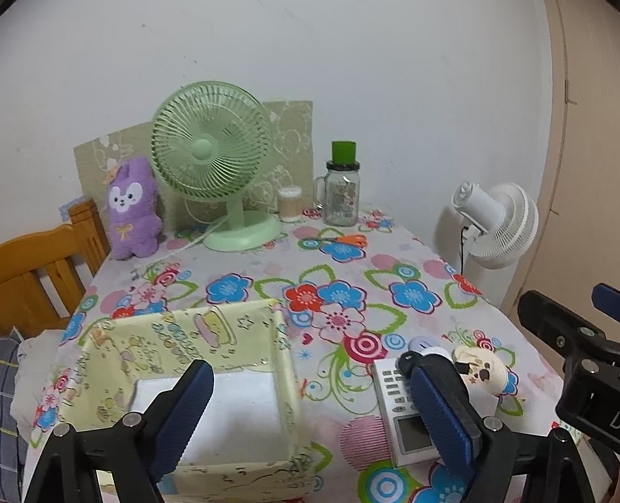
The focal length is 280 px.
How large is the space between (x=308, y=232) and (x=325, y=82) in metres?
0.376

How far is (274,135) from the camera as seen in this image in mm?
618

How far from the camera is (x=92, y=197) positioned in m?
0.526

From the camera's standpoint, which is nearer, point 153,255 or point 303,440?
point 303,440

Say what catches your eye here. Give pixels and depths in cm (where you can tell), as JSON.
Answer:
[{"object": "wooden chair", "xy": [24, 275]}, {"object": "yellow fabric box", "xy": [199, 338], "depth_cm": 24.1}, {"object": "remote", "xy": [402, 410], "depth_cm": 21.5}, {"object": "cotton-swab jar", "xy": [290, 204], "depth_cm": 62.8}, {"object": "purple plush", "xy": [132, 208], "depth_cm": 49.4}, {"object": "green desk fan", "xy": [213, 163], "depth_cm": 40.6}]

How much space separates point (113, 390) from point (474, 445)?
0.297 m

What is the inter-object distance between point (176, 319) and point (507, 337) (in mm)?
418

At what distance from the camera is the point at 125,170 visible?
506 mm

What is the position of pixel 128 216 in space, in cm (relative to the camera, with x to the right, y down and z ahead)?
(-38.0, -8.7, 49.2)

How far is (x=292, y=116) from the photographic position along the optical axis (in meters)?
0.606

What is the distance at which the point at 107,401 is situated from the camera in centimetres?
18.2

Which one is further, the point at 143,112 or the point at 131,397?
the point at 143,112

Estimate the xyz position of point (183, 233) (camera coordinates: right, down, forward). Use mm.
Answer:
(-305, -50, 620)

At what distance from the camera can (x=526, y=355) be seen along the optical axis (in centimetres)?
27.2

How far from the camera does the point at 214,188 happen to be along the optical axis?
44.2 centimetres

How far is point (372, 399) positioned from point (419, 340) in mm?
101

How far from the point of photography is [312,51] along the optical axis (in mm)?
533

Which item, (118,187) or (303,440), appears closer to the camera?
(303,440)
